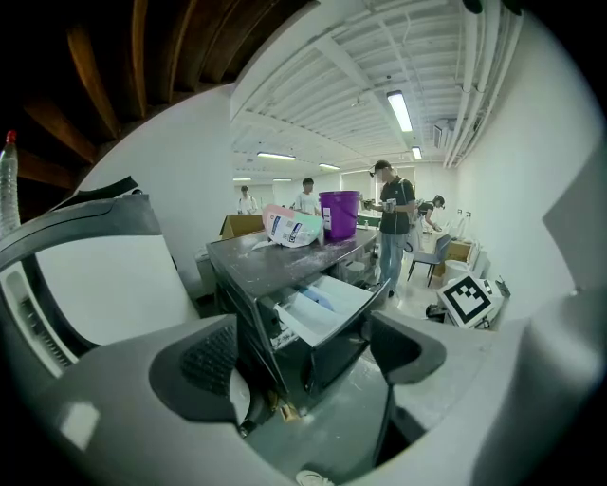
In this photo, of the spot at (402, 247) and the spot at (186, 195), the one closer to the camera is the spot at (186, 195).
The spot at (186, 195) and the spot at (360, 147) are 13.8 feet apart.
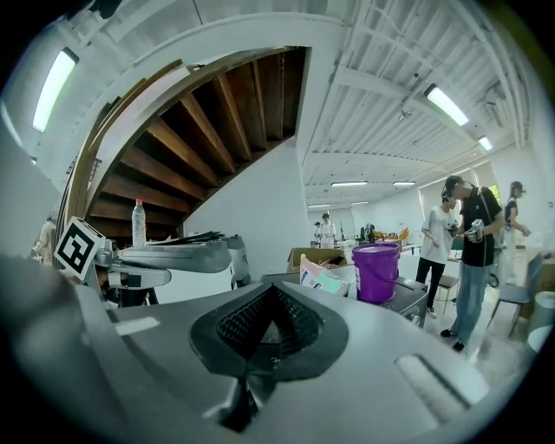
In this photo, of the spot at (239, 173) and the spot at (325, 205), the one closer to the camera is the spot at (239, 173).
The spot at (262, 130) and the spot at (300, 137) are 2.0 feet apart.
